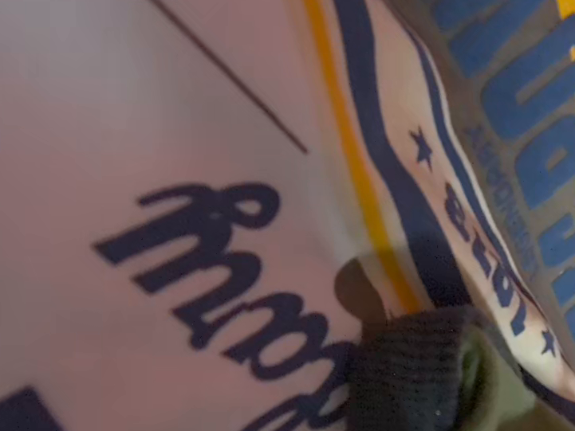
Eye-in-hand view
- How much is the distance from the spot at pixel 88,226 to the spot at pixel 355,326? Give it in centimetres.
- About 4.1 cm, straight-line.
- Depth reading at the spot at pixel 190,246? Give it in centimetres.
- Approximately 7.6 cm.
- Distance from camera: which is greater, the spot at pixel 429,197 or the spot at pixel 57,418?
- The spot at pixel 429,197 is the more distant one.
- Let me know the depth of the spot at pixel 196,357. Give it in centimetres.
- Somewhere near 7.6 cm.
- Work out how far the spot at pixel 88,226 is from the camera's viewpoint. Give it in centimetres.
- Around 7.1 cm.
